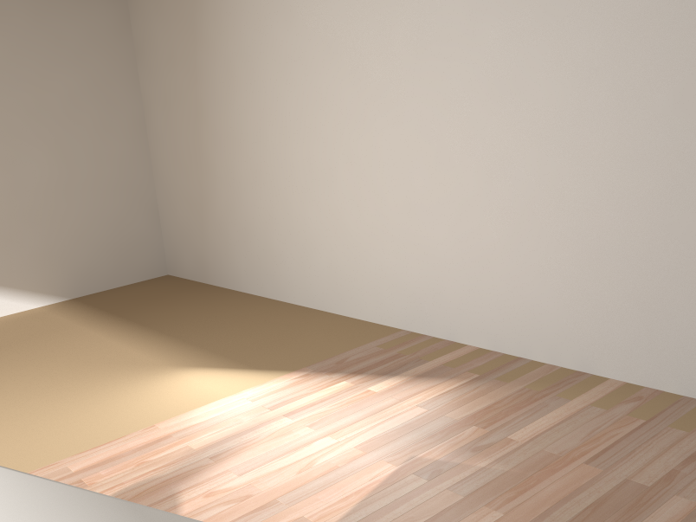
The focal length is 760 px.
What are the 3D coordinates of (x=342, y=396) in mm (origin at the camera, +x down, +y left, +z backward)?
(619, 24, -3607)

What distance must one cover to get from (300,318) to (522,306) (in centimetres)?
174

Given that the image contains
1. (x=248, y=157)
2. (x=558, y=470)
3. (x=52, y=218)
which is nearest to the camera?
(x=558, y=470)

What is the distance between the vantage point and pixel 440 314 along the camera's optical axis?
4194 mm

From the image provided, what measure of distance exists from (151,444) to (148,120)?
3947 millimetres

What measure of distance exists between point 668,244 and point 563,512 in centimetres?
118

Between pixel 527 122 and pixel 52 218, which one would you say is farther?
pixel 52 218

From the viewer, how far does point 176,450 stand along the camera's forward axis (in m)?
3.28

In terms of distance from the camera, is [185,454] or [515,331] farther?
[515,331]

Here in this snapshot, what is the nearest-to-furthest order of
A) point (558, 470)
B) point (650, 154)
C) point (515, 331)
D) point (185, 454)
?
point (558, 470) → point (650, 154) → point (185, 454) → point (515, 331)

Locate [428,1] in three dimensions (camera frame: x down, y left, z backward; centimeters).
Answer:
(-131, -41, -371)

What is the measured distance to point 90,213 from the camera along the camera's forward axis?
6.51 m

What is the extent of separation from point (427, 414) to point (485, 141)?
1.31 metres

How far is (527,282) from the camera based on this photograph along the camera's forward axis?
364 centimetres

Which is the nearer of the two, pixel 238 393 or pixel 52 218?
pixel 238 393

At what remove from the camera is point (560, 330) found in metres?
3.56

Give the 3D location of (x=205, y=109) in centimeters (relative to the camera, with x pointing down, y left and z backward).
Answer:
(-116, 109, -579)

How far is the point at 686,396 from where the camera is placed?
3.12 metres

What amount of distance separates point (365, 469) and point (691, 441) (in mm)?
1169

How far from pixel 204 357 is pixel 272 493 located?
1.76 m

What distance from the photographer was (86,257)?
6.53 m

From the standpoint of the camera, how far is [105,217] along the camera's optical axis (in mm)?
6585

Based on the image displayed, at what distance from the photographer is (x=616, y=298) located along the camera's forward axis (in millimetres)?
3268
